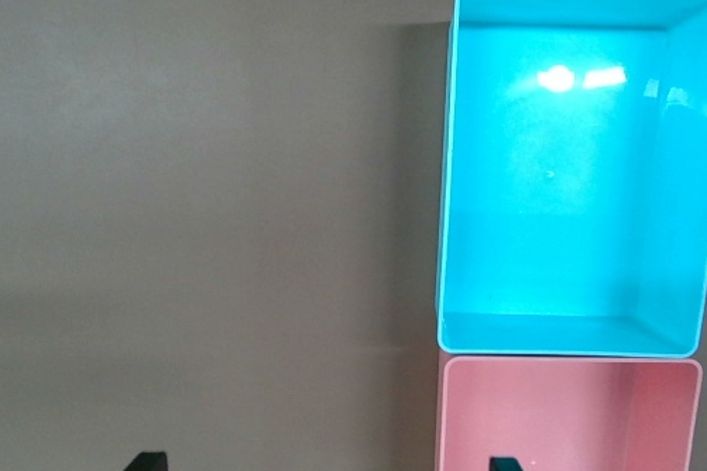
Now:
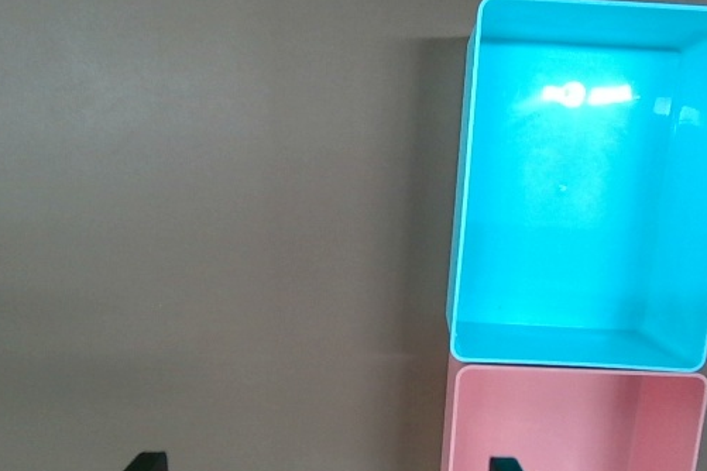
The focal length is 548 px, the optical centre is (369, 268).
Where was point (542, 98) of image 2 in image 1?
[527, 82]
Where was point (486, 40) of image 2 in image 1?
[465, 24]
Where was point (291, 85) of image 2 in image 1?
[270, 76]
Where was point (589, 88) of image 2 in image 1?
[576, 71]
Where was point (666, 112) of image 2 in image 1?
[654, 93]
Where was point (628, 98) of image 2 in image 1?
[616, 80]
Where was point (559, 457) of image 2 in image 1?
[554, 446]
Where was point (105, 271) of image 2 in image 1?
[89, 271]
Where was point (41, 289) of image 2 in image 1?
[26, 291]
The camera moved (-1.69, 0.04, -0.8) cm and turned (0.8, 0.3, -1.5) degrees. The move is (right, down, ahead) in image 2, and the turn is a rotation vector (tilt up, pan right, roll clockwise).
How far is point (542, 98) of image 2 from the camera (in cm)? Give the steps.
Same point in image 1: (527, 82)
Lens distortion: small
Without the rotation = (527, 82) rotated by (-0.8, -0.3, 1.5) degrees = (528, 95)
Shift in x = 528 - 542 = -14 px
Pixels from centre = 528 - 369 = 159 px
Depth = (focal length × move right - pixels from centre × move ahead) / shift = (548 × (-1.69) - 159 × (-0.8)) / (-14) = (-926.12 - (-127.2)) / (-14) = -798.92 / (-14) = 57.1 cm
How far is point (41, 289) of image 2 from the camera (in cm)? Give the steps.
Same point in image 1: (26, 291)
Lens distortion: small
Without the rotation = (26, 291) rotated by (-0.8, -0.3, 1.5) degrees = (21, 290)
Shift in x = 21 - 41 = -20 px
Pixels from centre = 21 - 369 = -348 px
Depth = (focal length × move right - pixels from centre × move ahead) / shift = (548 × (-1.69) - (-348) × (-0.8)) / (-20) = (-926.12 - 278.4) / (-20) = -1204.52 / (-20) = 60.2 cm
